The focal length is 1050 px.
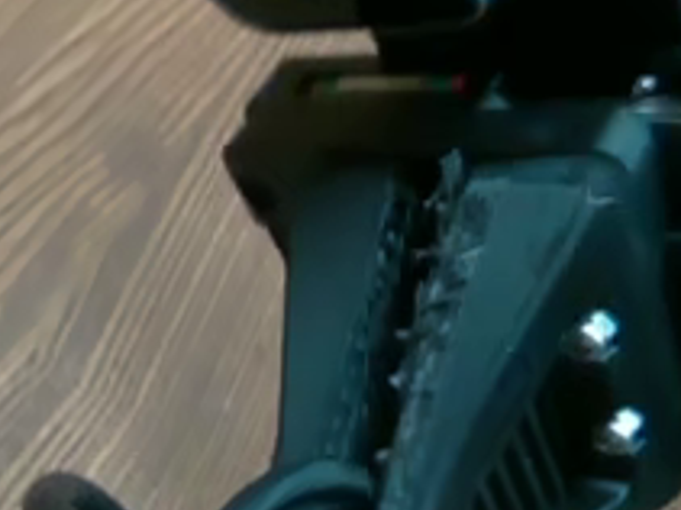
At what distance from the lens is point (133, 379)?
1.201 ft

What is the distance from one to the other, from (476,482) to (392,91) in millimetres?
67

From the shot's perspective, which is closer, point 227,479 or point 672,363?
point 672,363

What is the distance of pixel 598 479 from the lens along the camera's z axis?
6.46 inches

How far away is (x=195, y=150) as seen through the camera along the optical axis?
18.32 inches

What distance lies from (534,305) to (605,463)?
0.122 ft

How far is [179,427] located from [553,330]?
24.2 centimetres

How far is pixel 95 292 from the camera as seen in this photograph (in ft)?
1.261

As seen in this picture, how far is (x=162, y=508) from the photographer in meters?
0.338

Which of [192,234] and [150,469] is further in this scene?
[192,234]

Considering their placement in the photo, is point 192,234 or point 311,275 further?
point 192,234

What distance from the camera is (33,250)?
383mm

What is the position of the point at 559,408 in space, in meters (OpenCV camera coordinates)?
(0.030, 0.022, 0.155)

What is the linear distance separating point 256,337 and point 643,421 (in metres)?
0.261

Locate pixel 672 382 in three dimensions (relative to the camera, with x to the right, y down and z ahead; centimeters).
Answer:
(4.8, 1.9, 16.5)

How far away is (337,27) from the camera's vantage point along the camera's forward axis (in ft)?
0.513

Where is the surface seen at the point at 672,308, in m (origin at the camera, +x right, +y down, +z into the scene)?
(0.048, 0.008, 0.164)

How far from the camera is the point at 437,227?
0.158 meters

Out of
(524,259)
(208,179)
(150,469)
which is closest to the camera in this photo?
(524,259)

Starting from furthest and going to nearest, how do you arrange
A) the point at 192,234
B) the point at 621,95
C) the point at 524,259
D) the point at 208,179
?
the point at 208,179
the point at 192,234
the point at 621,95
the point at 524,259

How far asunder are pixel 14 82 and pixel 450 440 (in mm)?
355

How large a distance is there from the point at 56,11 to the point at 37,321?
186mm

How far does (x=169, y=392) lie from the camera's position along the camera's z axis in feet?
1.217
